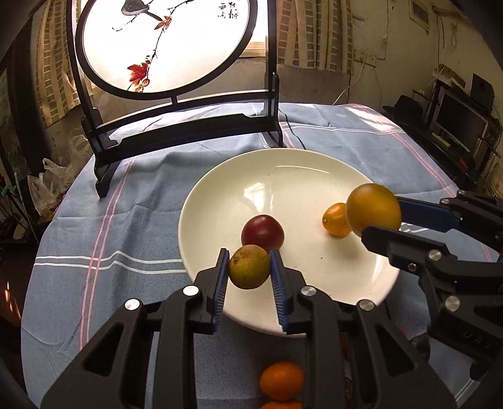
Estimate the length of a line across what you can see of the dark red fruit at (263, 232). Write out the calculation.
Actual span ~ 4.1 cm
Edges: (243, 227), (284, 238)
Span in the image = sqrt((284 - 243)**2 + (238 - 227)**2) = 42 px
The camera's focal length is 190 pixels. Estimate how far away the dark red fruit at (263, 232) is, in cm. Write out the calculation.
Depth = focal length * actual span / span in the image = 190 * 4.1 / 42 = 18.5 cm
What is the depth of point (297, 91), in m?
0.904
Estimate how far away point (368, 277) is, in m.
0.162
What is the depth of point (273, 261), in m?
0.107
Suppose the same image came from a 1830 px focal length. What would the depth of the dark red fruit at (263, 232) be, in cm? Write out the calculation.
Depth = focal length * actual span / span in the image = 1830 * 4.1 / 42 = 178.6 cm
